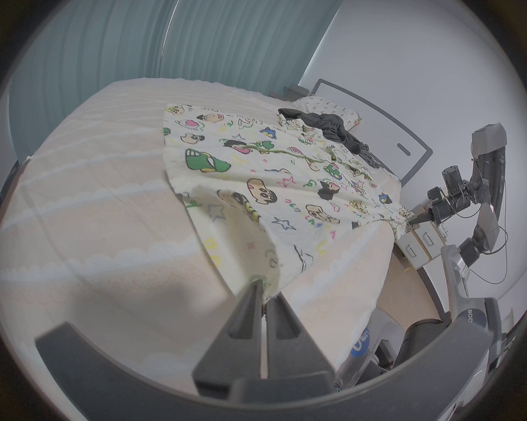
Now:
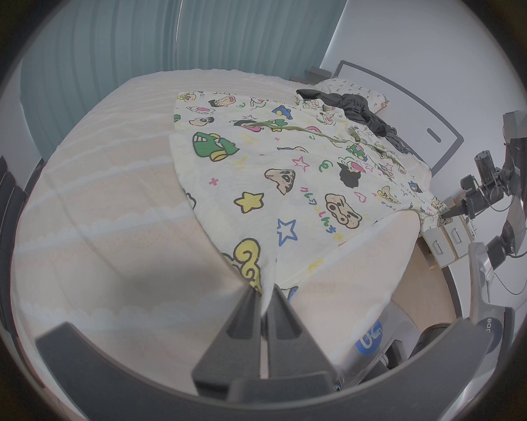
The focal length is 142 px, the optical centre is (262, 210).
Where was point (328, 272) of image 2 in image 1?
[326, 289]
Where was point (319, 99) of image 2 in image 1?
[299, 118]
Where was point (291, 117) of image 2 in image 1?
[275, 138]
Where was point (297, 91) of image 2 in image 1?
[279, 110]
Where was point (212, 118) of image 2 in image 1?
[202, 136]
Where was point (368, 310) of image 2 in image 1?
[360, 316]
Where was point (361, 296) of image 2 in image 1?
[353, 306]
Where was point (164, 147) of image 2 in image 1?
[157, 170]
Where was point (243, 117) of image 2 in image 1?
[232, 137]
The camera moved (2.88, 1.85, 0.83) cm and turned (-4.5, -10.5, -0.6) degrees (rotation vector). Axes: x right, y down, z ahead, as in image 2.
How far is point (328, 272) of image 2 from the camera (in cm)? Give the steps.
Match in image 1: (326, 289)
Lens distortion: too large to triangulate
Depth by eye ≈ 10.3 cm
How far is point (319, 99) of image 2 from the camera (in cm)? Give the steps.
Match in image 1: (299, 118)
Lens distortion: too large to triangulate
Depth by eye ≈ 44.7 cm
